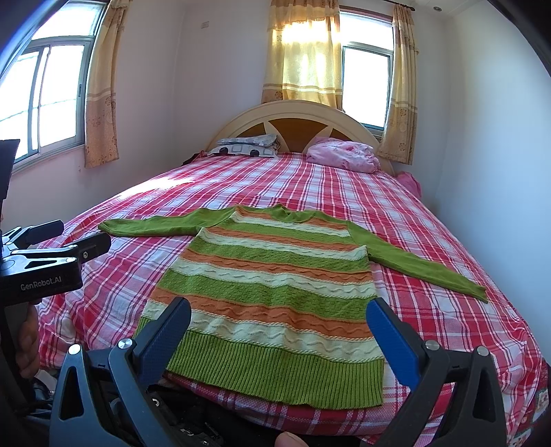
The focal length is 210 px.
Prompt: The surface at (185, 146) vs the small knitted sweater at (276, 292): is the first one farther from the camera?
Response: yes

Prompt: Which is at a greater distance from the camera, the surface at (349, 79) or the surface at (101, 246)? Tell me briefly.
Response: It's the surface at (349, 79).

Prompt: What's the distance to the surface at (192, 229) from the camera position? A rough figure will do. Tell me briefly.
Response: Roughly 52 centimeters from the viewpoint.

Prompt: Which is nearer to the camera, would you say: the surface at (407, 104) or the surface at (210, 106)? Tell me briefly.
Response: The surface at (407, 104) is closer.

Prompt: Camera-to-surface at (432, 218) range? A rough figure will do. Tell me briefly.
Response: About 79 centimeters.

